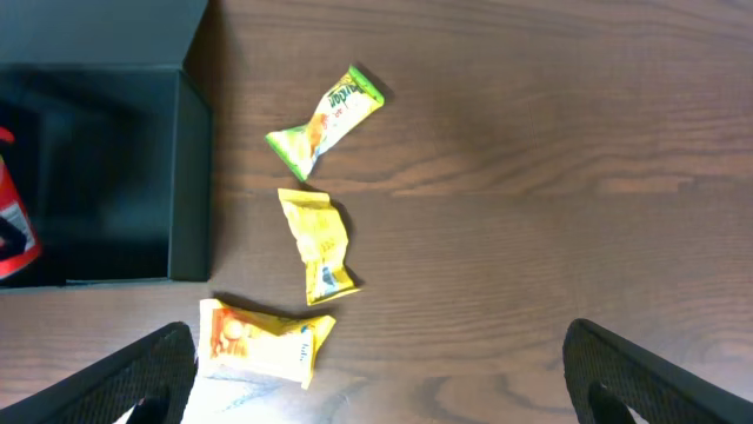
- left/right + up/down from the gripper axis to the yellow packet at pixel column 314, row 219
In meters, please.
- Shift 0.056 meters to the left and 0.085 meters down.
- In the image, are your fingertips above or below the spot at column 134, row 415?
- In the image, the fingertips are above the spot at column 134, row 415.
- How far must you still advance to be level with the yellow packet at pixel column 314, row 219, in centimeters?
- Around 24.8 centimeters to go.
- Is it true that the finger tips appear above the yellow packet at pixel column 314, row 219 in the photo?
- No.
